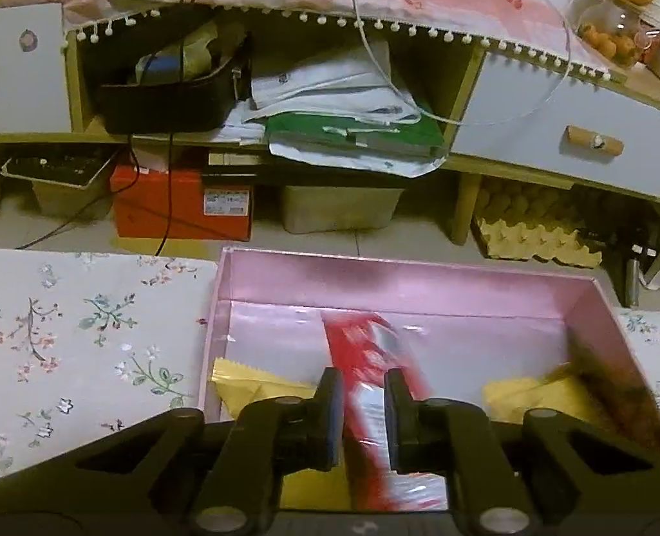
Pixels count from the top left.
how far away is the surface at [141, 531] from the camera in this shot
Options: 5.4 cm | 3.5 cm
5.4 cm
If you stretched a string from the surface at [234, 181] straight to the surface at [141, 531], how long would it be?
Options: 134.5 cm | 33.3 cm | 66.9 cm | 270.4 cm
66.9 cm
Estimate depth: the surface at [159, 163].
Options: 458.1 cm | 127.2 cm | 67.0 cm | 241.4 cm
67.0 cm
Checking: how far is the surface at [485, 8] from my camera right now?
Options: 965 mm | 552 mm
552 mm
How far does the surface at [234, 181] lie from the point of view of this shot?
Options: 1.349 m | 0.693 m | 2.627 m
0.693 m
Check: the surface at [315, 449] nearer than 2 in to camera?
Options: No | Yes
No
